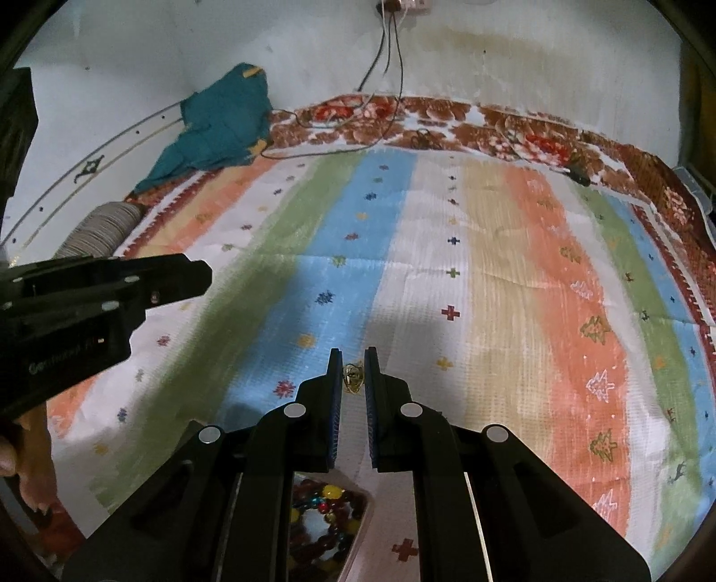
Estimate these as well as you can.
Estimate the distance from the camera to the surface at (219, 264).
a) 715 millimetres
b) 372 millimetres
b
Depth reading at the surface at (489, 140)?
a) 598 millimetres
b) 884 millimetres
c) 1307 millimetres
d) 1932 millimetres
a
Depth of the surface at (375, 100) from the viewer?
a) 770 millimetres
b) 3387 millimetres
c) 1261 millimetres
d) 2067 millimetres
a
